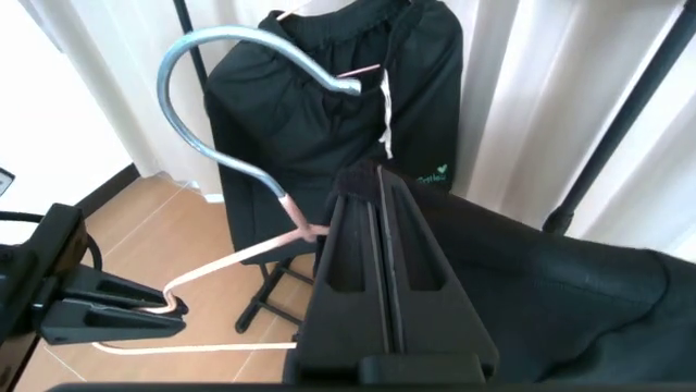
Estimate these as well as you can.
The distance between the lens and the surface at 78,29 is 122.9 centimetres.
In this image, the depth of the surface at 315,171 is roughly 64.5 centimetres.
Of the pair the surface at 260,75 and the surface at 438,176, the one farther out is the surface at 438,176.
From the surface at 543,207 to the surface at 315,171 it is 52.6 centimetres.
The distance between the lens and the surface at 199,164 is 159.1 centimetres.
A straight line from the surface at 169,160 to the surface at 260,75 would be 140.8 centimetres long.
